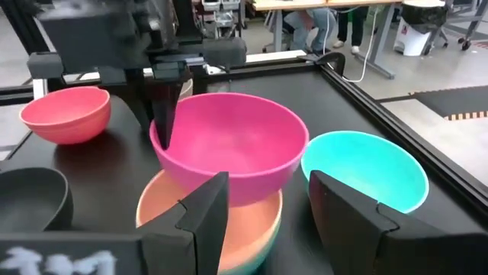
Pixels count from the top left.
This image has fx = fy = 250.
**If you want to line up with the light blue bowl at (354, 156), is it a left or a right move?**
right

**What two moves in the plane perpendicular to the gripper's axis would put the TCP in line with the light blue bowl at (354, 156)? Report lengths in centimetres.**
15.7 cm to the right, then 10.1 cm down

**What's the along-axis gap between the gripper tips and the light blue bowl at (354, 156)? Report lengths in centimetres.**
24.6 cm

